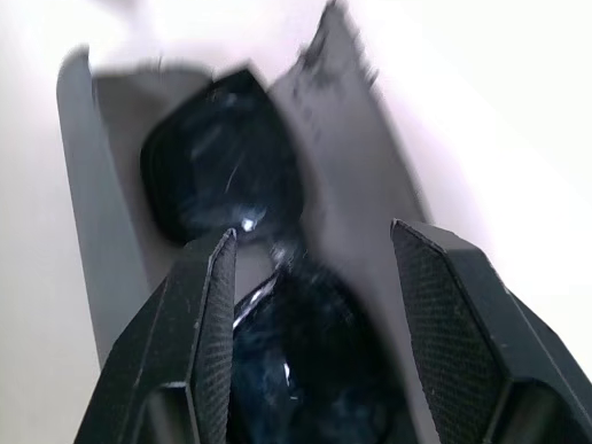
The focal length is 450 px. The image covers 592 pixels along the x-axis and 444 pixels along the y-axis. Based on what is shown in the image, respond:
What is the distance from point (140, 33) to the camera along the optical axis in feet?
0.621

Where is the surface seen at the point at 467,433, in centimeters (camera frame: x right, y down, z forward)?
(2.5, 3.1, 6.8)

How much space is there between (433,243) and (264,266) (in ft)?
0.196

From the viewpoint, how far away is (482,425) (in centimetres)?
6.4

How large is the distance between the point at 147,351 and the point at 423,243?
0.050 metres

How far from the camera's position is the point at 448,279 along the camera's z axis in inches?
2.87

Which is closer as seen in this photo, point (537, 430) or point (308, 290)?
point (537, 430)

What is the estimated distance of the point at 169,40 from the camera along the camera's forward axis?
0.629 feet

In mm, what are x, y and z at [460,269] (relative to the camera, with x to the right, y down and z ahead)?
(26, 7, 73)

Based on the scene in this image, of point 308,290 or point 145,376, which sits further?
point 308,290

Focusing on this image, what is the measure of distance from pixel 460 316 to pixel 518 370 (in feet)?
0.037

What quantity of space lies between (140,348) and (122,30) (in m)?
0.169

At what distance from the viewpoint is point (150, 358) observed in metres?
0.061

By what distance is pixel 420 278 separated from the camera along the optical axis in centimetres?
8.5

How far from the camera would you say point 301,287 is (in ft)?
0.429

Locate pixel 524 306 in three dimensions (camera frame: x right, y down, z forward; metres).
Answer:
(0.033, 0.012, 0.068)

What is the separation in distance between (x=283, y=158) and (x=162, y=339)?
0.103 metres

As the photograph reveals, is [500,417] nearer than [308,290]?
Yes

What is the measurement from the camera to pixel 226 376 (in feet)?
0.248

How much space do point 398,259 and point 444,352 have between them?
0.029 m

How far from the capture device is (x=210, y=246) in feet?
0.267
